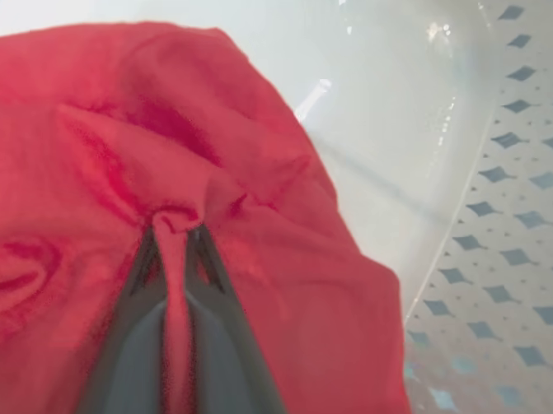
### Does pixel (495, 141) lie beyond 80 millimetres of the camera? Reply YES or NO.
YES

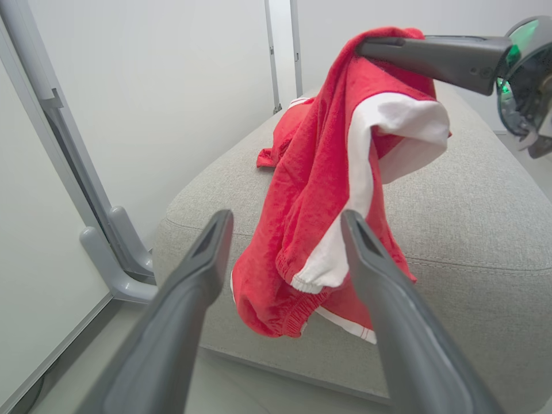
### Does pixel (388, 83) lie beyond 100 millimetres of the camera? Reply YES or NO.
YES

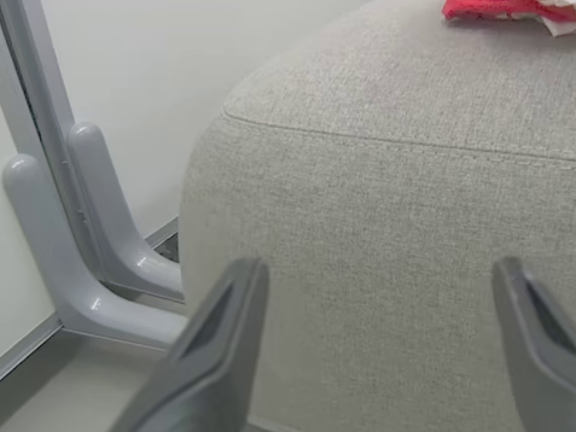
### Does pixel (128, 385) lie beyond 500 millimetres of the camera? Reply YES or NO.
YES

